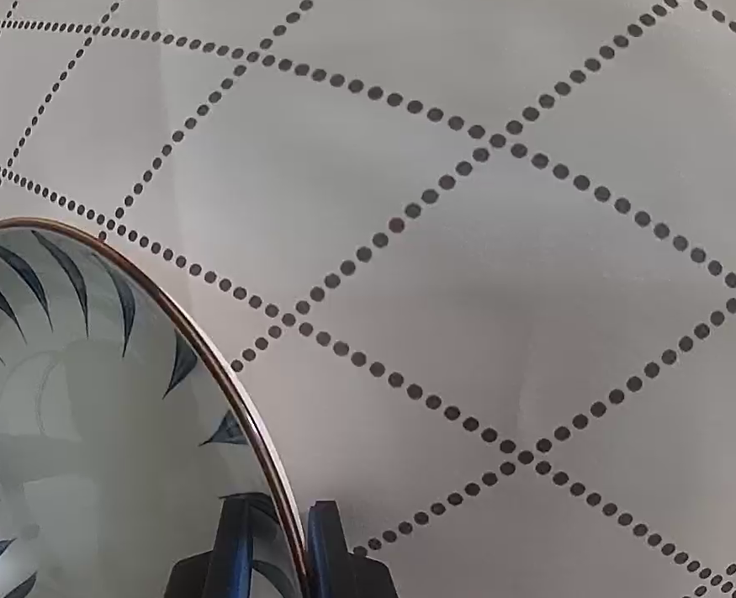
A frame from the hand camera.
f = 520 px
The distance between the camera and the point at (441,373) comes out to 11.2 centimeters.
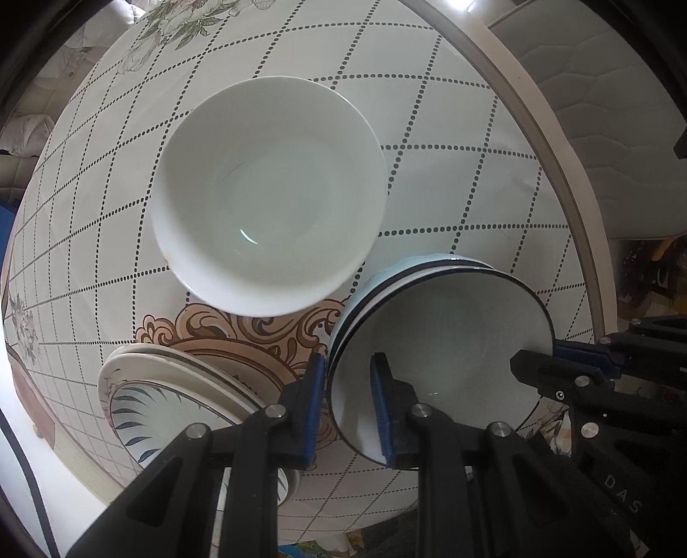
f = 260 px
The distance between the camera and the point at (269,352) comes out to 18.5 centimeters.
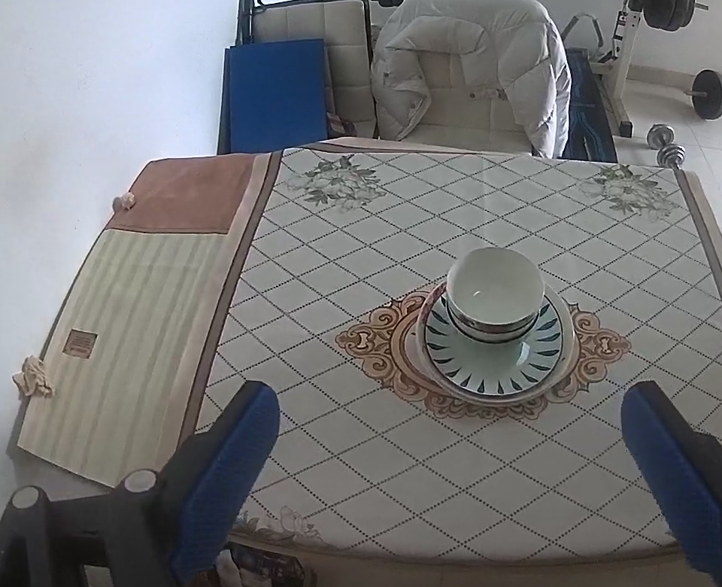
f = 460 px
The distance between the camera and the point at (675,142) comes out to 178.2 centimeters.
